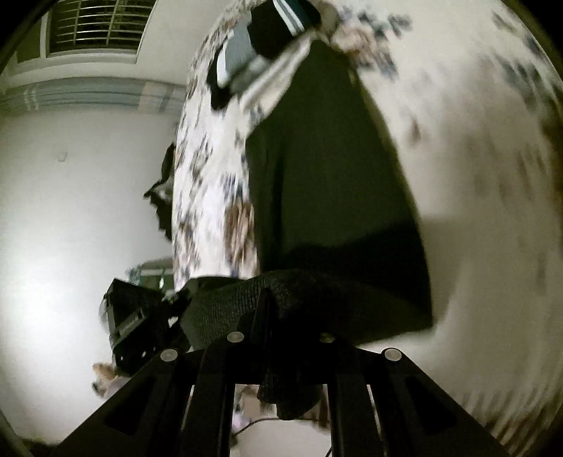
Find the depth of the surface at (174, 65).
A) 0.6 m
B) 1.3 m
C) 2.7 m
=> B) 1.3 m
From the camera's point of view, is the surface at (245, 241) more than 1 m away?
A) No
B) Yes
=> A) No
How far does the surface at (387, 353) sit from the surface at (454, 181)?
A) 0.2 m
B) 0.1 m
=> A) 0.2 m
I want to know how far the surface at (93, 257) is from the camera.
A) 3.1 m
B) 1.6 m
C) 2.2 m
=> B) 1.6 m
Tell me the distance from the viewpoint to the surface at (164, 94).
A) 3.2 m
B) 6.0 m
C) 1.7 m
D) 0.9 m
=> C) 1.7 m
Between the surface at (454, 181) and the surface at (132, 255), how much farther out is the latter?
A) 1.7 m
B) 2.6 m
C) 1.1 m
=> A) 1.7 m
Give the 3D distance separating the surface at (174, 65) and the surface at (132, 255).
A) 1.2 m
B) 3.1 m
C) 1.9 m
D) 0.7 m
=> C) 1.9 m
Is the gap between the camera and the surface at (387, 353) smaller than 0.05 m?
A) Yes
B) No
=> B) No
